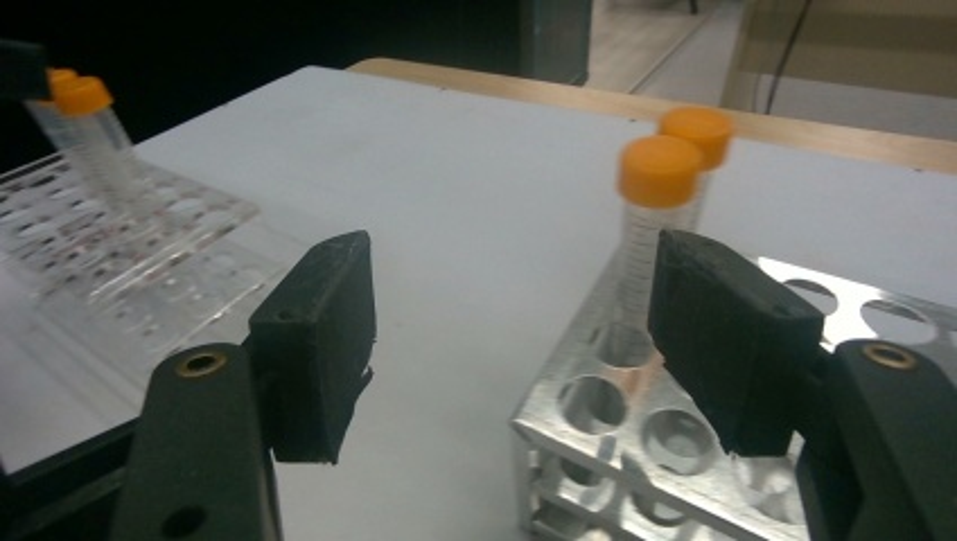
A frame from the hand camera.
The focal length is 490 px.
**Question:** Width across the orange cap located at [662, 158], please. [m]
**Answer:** 0.019 m

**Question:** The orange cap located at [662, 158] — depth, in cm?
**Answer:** 12.6 cm

